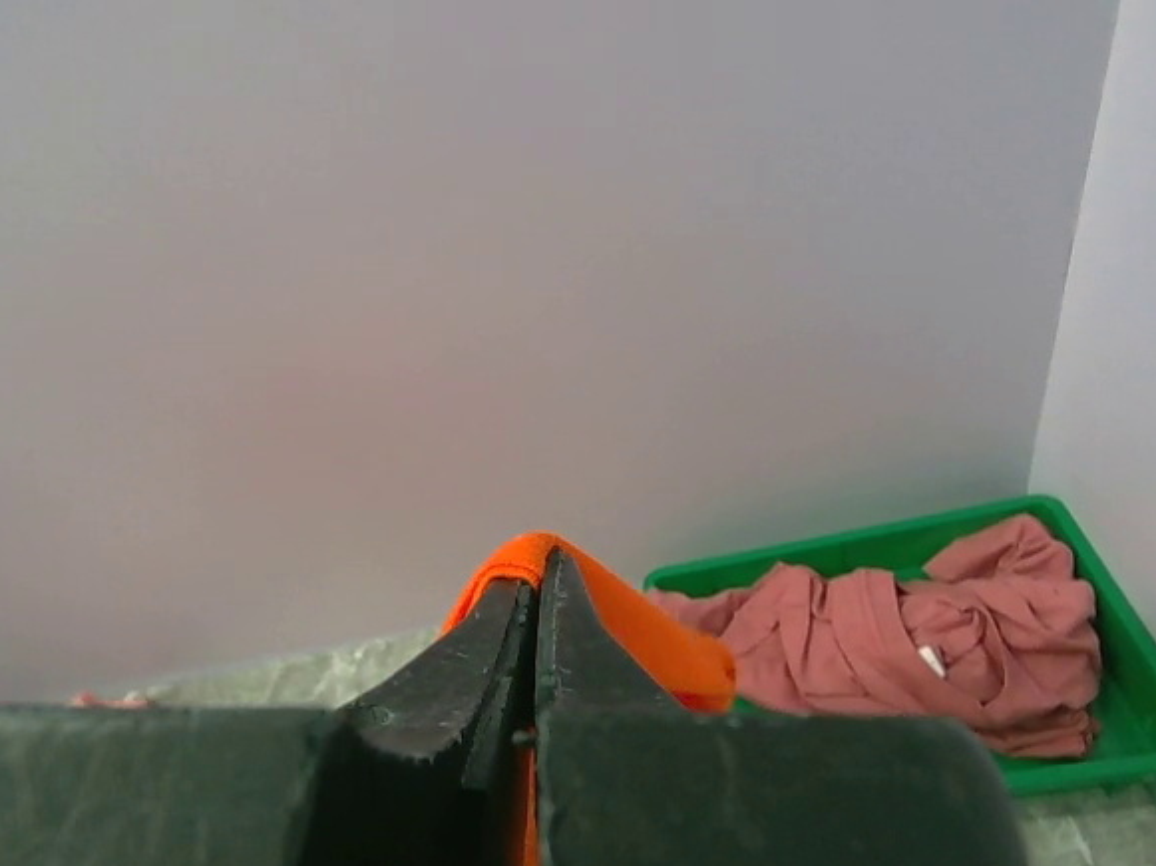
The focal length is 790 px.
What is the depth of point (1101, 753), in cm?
57.4
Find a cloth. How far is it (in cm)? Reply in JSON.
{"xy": [983, 646], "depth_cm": 61.2}
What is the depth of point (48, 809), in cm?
3.1
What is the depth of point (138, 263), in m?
0.546
